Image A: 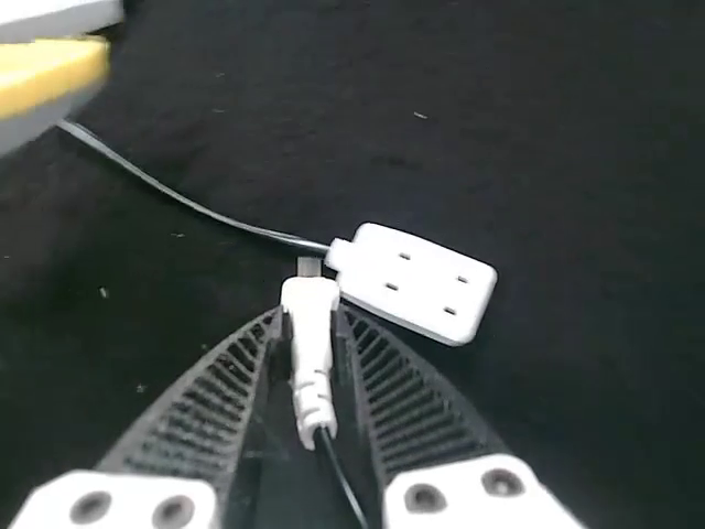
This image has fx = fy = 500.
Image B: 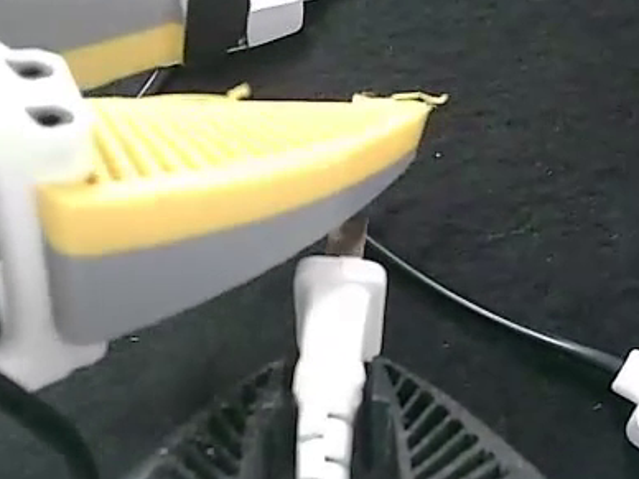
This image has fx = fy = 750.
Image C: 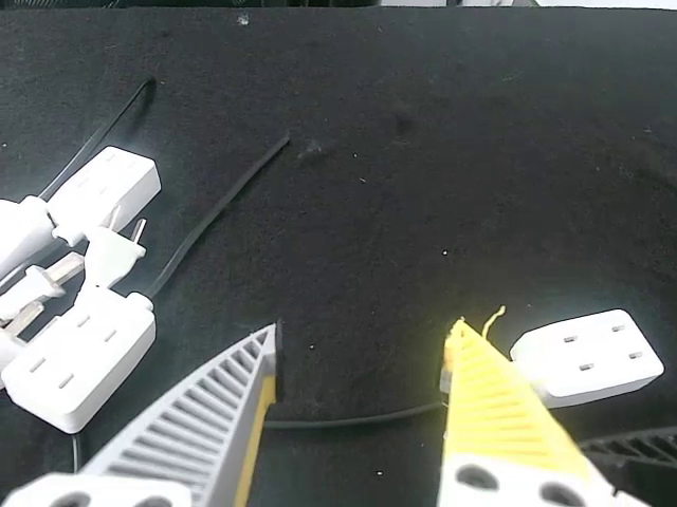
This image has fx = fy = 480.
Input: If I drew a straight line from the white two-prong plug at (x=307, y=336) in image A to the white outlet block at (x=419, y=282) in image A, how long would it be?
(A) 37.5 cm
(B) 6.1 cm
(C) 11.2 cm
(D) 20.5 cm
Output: (B)
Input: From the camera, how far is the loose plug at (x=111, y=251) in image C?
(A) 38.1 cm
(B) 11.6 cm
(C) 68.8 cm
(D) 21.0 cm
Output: (D)
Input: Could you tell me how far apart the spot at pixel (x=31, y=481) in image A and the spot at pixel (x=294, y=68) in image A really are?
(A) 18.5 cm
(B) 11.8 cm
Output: (A)
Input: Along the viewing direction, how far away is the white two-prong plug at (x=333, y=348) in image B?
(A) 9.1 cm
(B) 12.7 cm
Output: (B)
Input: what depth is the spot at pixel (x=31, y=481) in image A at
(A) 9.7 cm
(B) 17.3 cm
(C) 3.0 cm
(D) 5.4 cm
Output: (B)
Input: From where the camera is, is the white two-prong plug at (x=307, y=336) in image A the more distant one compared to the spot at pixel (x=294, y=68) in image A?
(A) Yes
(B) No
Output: (B)
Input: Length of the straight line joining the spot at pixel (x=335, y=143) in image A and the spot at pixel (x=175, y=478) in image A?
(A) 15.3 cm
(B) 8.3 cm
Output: (A)
